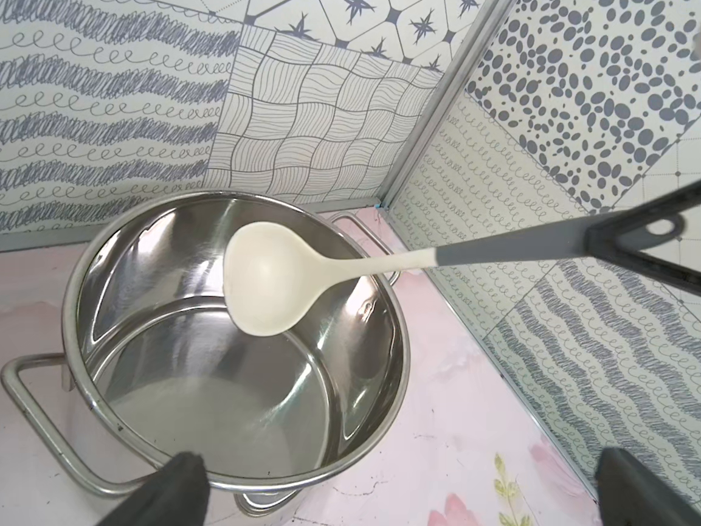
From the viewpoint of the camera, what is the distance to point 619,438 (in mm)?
605

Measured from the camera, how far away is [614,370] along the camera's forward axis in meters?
0.594

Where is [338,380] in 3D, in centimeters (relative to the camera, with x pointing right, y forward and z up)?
(-1.0, 51.0, -13.2)

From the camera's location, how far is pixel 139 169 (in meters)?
0.529

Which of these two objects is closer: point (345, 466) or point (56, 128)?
point (345, 466)

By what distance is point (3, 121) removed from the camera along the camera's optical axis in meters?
0.418

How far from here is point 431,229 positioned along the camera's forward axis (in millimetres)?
827

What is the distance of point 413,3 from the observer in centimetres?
55.6

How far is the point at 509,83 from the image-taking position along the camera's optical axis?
0.647m

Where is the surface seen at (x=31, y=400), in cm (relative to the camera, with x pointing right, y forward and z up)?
(-16.3, 23.9, -6.6)

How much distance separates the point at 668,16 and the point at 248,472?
705 millimetres

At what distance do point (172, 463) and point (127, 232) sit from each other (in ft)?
0.975

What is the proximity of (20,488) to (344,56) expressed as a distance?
0.537m

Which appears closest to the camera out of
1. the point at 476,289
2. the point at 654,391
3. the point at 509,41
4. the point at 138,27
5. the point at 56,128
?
the point at 138,27

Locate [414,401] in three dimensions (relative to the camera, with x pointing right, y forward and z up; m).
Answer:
(0.091, 0.561, -0.175)

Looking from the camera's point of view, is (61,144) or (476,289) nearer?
(61,144)

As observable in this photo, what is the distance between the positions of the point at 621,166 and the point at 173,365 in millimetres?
620

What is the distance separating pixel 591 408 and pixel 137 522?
0.722m

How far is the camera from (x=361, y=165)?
30.41 inches

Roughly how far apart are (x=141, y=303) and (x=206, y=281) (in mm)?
66

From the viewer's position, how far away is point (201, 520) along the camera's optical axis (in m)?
0.104

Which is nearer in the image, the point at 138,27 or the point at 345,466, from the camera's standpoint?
the point at 345,466

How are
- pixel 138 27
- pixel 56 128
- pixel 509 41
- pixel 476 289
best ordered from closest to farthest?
1. pixel 138 27
2. pixel 56 128
3. pixel 509 41
4. pixel 476 289
